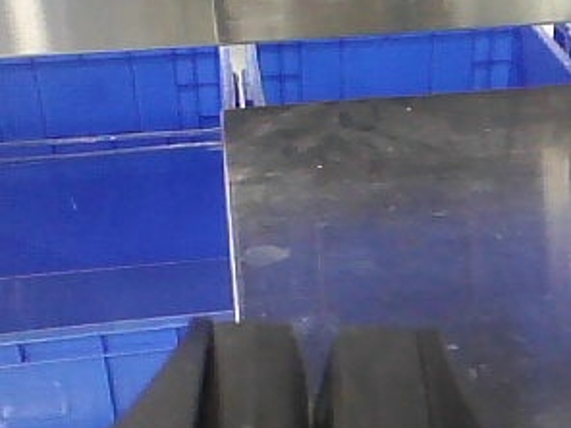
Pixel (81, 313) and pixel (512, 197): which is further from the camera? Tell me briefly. Pixel (81, 313), I'd say.
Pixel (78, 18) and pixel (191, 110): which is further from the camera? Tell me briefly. Pixel (191, 110), I'd say.
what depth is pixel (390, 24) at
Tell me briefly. The depth is 0.588 metres.
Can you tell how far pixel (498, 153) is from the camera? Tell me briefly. About 0.557 metres from the camera.
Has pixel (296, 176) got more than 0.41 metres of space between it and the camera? Yes.
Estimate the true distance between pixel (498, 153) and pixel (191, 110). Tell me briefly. That's roughly 0.921 metres.
